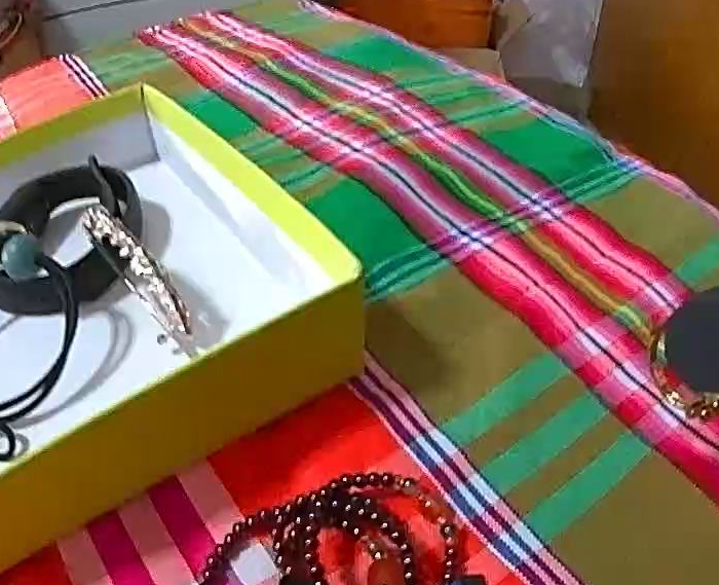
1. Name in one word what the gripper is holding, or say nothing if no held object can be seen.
Nothing
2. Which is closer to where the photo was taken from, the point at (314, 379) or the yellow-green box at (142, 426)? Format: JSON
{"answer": "yellow-green box at (142, 426)"}
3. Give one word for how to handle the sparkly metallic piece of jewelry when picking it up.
Gently
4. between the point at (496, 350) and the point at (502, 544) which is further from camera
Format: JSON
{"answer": "point at (496, 350)"}
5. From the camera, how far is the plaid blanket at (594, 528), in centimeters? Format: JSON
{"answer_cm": 13.3}
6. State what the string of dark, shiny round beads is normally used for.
Wearing as jewelry
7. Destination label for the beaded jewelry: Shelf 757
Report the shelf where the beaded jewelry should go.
Shelf 757
